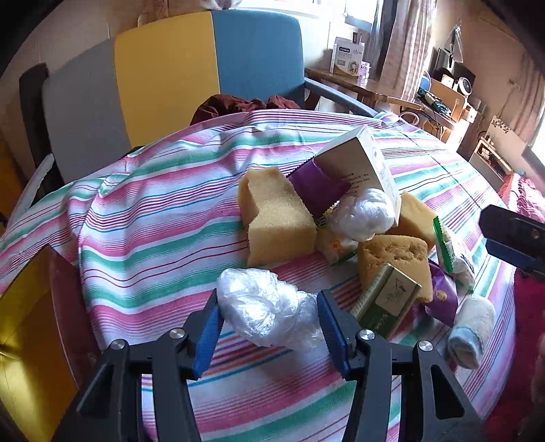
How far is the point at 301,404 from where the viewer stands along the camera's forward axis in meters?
0.12

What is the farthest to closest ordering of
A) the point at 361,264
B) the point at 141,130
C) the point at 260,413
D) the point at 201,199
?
the point at 141,130 → the point at 201,199 → the point at 361,264 → the point at 260,413

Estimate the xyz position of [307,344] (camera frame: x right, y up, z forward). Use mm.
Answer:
(22, -66, 115)

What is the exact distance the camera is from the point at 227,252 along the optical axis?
18.9cm

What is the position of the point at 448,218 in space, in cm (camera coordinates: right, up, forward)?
(28.9, 3.1, 24.7)

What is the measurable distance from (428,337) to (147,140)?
923mm

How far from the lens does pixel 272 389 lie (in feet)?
0.40

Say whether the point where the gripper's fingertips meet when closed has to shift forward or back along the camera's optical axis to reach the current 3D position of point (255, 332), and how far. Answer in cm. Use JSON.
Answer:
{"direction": "back", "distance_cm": 2.8}

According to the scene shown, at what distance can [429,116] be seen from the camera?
106.9 centimetres

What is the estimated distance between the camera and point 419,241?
0.527 feet

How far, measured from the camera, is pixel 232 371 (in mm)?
128

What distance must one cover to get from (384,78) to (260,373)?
1672 mm

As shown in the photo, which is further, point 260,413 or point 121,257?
point 121,257

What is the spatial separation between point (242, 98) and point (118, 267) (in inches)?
30.31

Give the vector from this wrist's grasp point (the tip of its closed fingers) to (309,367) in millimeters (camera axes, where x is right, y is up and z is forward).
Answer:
(29, -62, 3)

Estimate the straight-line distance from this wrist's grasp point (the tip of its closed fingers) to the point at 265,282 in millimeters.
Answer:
13

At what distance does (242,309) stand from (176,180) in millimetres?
214

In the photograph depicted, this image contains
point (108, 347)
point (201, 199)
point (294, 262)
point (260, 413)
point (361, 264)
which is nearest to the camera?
point (108, 347)

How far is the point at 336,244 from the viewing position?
0.592 feet

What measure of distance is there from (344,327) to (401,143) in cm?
48.0

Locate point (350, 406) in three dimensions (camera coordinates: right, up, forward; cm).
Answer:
(6.1, -12.8, 11.2)

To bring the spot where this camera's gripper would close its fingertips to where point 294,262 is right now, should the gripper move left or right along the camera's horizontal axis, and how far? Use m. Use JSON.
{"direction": "right", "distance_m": 0.022}

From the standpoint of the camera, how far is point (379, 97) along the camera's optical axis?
64.2 centimetres

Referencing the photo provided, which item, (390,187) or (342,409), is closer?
(342,409)

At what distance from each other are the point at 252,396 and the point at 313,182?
0.18 meters

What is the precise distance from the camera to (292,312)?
4.36 inches

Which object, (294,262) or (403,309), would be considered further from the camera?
(294,262)
